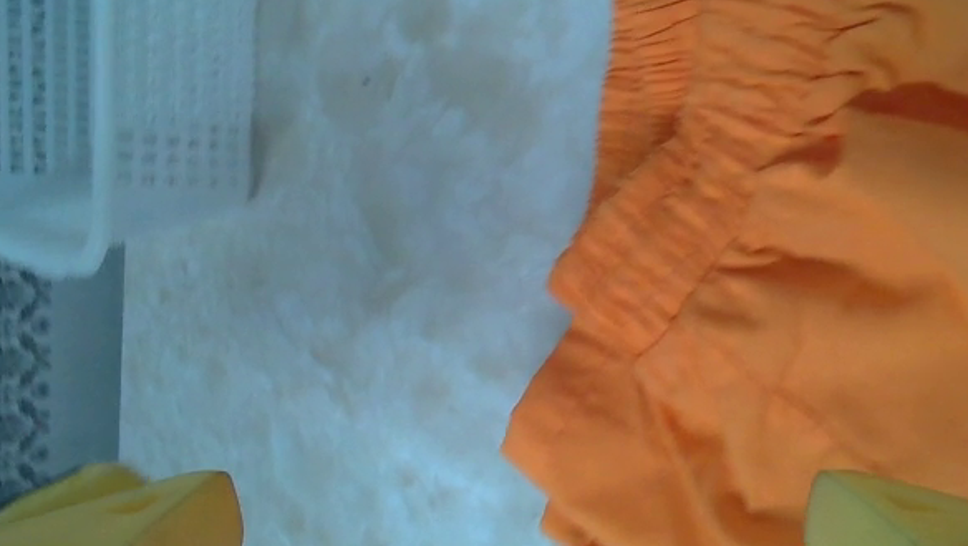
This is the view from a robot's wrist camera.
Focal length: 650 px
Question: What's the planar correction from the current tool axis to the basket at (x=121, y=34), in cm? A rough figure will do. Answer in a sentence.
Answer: The in-plane displacement from the gripper axis to the basket at (x=121, y=34) amounts to 20 cm left and 3 cm up.

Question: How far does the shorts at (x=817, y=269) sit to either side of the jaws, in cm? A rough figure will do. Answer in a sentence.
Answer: I need to move sideways to line up with the shorts at (x=817, y=269), and the move is 8 cm right.

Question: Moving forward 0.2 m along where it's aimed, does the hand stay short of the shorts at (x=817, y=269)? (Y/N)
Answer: N

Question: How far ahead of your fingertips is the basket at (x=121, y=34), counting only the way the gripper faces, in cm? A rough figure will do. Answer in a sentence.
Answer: The forward offset of the basket at (x=121, y=34) from the gripper's fingertips along the gripper's pointing direction is 27 cm.

